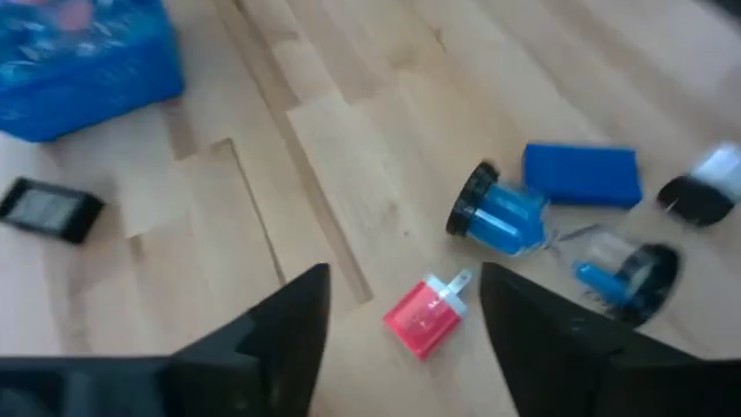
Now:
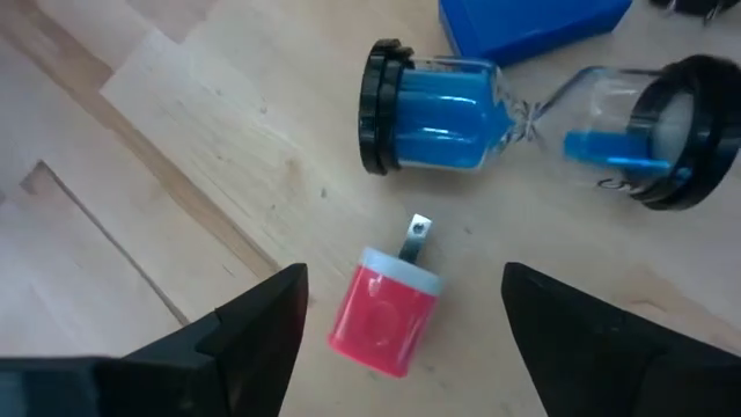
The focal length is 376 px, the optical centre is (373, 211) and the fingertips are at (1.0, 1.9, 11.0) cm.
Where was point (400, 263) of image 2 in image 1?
[448, 288]
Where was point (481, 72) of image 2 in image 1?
[536, 200]
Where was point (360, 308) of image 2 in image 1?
[414, 307]
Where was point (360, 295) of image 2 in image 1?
[417, 299]
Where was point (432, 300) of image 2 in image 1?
[459, 318]
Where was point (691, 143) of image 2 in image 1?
[644, 288]
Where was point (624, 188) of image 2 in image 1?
[601, 301]
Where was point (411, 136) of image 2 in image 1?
[482, 221]
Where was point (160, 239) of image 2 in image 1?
[286, 217]
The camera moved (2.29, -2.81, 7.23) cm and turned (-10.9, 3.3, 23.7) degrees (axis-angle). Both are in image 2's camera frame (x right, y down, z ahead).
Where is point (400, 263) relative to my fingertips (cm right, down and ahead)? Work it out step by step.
In image 1: (448, 288)
Lens distortion: small
Without the rotation = (448, 288) rotated by (10.9, -3.3, -23.7) degrees = (435, 186)
Shift in y = 186 - 263 = -77 px
Pixels from centre = 186 - 211 = -25 px
Depth = (focal length · move down - pixels from centre · move ahead) / shift = (376 · (-2.81) - (-25) · 7.23) / (-77) = (-1056.56 - (-180.75)) / (-77) = -875.81 / (-77) = 11.4 cm
Right of the camera = (x - centre x) · depth / focal length = (400 - 373) · 11.4 / 376 = 0.8 cm
Down from the camera = (y - centre y) · depth / focal length = (263 - 211) · 11.4 / 376 = 1.6 cm
Offset = (right, down, depth) - fingertips = (0.8, 1.6, 11.4) - (1.0, 1.9, 11.0) = (-0.2, -0.3, 0.4) cm
Between the fingers? maybe
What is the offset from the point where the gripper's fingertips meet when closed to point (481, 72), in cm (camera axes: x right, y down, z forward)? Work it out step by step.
In image 1: (536, 200)
Lens distortion: small
Without the rotation = (536, 200) rotated by (10.9, -3.3, -23.7) degrees = (484, 68)
Shift in y = 68 - 72 = -4 px, too small to triangulate
Depth by eye ≈ 12.2 cm
Right of the camera = (x - centre x) · depth / focal length = (481 - 373) · 12.2 / 376 = 3.5 cm
Down from the camera = (y - centre y) · depth / focal length = (72 - 211) · 12.2 / 376 = -4.5 cm
Offset = (right, down, depth) - fingertips = (3.5, -4.5, 12.2) - (1.0, 1.9, 11.0) = (2.5, -6.4, 1.2) cm
Between the fingers? no
